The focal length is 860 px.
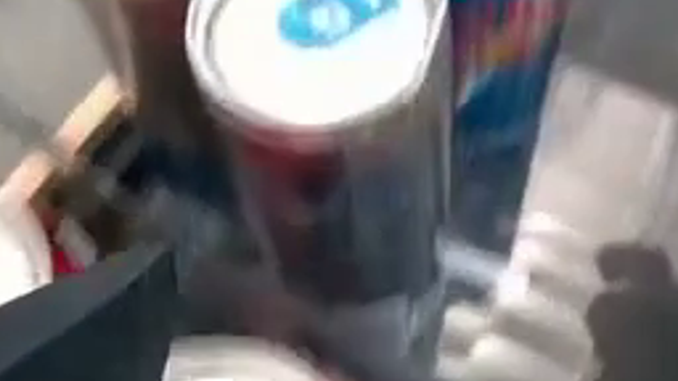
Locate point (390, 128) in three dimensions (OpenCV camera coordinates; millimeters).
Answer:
(10, -12, 166)

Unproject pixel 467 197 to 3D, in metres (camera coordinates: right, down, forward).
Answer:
(0.046, 0.002, 0.300)

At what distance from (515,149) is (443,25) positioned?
13.3cm

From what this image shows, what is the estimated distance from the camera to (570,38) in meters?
0.33

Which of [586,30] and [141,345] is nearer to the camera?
[141,345]

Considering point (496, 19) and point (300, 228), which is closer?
point (300, 228)

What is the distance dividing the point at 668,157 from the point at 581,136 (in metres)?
0.03

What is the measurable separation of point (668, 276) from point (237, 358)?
0.18m

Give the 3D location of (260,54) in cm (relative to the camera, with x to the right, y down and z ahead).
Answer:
(-1.5, -2.7, 16.8)

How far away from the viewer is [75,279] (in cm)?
9.5

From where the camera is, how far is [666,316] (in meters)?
0.27

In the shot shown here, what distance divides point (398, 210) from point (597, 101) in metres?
0.16

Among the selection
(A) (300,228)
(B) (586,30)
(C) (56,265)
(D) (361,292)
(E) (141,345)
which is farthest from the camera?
(B) (586,30)

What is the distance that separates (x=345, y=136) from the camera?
0.16 m

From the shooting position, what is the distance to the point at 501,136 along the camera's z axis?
0.28 m

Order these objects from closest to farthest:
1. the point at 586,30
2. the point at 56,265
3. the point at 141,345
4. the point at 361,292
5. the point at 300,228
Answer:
1. the point at 141,345
2. the point at 56,265
3. the point at 300,228
4. the point at 361,292
5. the point at 586,30

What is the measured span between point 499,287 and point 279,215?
0.391 ft

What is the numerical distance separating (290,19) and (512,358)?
14.9cm

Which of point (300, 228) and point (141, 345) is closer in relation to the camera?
point (141, 345)

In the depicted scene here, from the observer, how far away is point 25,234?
6.62 inches

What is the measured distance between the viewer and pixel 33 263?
165mm

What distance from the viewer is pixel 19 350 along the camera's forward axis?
0.08 metres

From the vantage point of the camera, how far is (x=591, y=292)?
280mm
